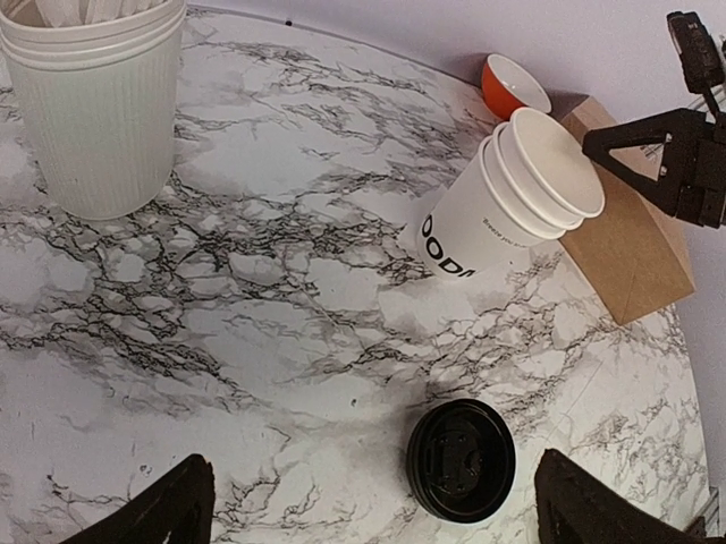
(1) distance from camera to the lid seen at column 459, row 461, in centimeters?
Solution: Roughly 25 cm.
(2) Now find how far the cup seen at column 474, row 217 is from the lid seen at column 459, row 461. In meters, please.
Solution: About 0.17 m apart.
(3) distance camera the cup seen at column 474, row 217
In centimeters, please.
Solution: Close to 26 cm.
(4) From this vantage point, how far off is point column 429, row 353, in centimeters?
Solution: Around 30 cm.
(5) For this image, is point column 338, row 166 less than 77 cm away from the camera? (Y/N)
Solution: Y
